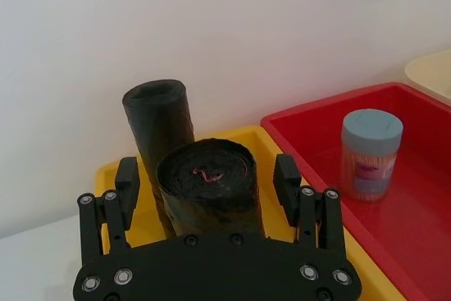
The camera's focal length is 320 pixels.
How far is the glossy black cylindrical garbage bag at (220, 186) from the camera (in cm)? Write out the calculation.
Physical size ~ 4.2 cm
Edge pixels: (162, 193), (256, 183)
Size in the image = sqrt((256 - 162)**2 + (193 - 183)**2) = 95 px
Distance from the camera = focal length * physical size / size in the image = 320 * 4.2 / 95 = 14.1 cm
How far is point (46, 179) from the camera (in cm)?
34.6
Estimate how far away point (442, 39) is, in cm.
43.6
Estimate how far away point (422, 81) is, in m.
0.419
